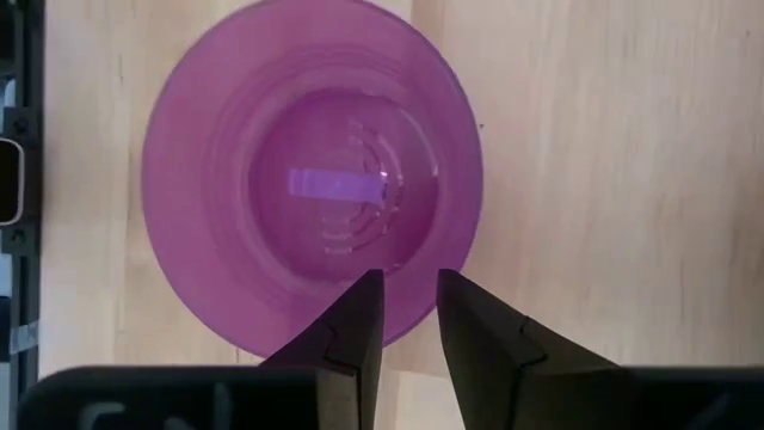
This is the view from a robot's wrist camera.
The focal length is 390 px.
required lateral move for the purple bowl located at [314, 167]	left
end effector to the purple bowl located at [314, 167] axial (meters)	0.07
